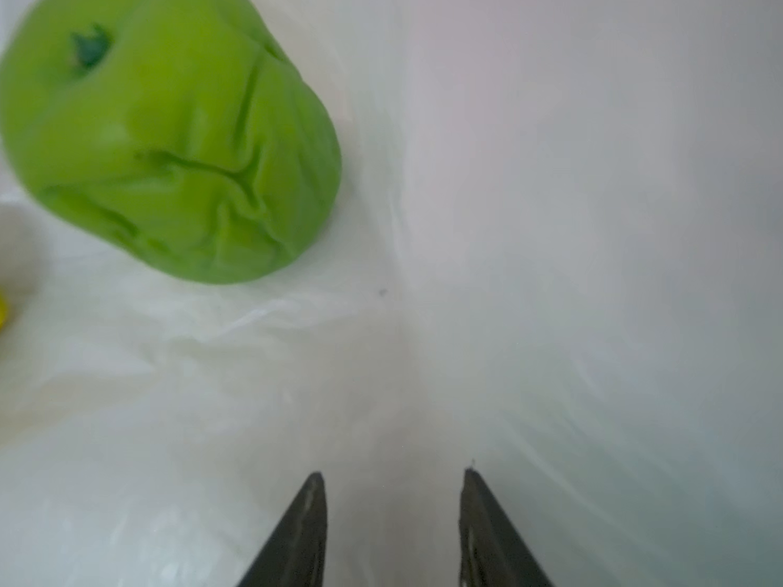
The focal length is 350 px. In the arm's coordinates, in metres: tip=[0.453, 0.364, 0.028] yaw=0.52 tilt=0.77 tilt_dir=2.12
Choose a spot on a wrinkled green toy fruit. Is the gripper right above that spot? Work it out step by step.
Wrinkled green toy fruit: at (164, 119)
Where the gripper would land: (389, 481)
Offset right in the image: about -0.046 m
Offset up in the image: about 0.076 m
Image right, in the arm's axes = (cos(yaw), sin(yaw)) = (cos(0.52), sin(0.52)) = (0.868, 0.497)
Image up, in the arm's axes = (-sin(yaw), cos(yaw)) = (-0.497, 0.868)
Move = offset right * image right + offset up * image up = -0.046 * (0.868, 0.497) + 0.076 * (-0.497, 0.868) = (-0.078, 0.043) m
Goal = tip + move = (0.453, 0.364) + (-0.078, 0.043) = (0.375, 0.407) m
Distance to move = sqrt((-0.078)^2 + 0.043^2) = 0.089 m
Lined up (within 0.02 m)? 0.089 >= 0.02, so no
